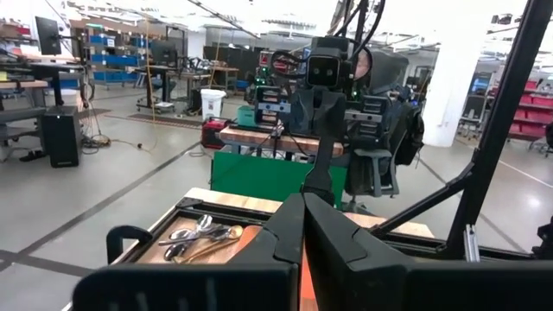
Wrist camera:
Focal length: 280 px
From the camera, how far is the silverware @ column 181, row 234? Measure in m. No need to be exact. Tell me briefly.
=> It's about 0.7 m away.
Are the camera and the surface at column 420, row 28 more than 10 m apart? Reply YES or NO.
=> NO.
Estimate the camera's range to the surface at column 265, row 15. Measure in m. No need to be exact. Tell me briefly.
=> Approximately 4.9 m.
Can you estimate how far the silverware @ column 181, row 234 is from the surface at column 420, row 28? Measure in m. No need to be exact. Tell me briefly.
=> Approximately 5.3 m.
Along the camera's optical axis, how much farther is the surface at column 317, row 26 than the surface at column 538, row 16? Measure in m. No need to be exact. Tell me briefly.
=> That's about 4.4 m.
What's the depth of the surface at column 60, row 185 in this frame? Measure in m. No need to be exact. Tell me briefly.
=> It's about 2.7 m away.
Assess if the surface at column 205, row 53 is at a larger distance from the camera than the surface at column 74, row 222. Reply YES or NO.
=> YES.
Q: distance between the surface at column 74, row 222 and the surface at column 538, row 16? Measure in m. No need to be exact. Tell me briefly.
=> The distance is about 2.8 m.
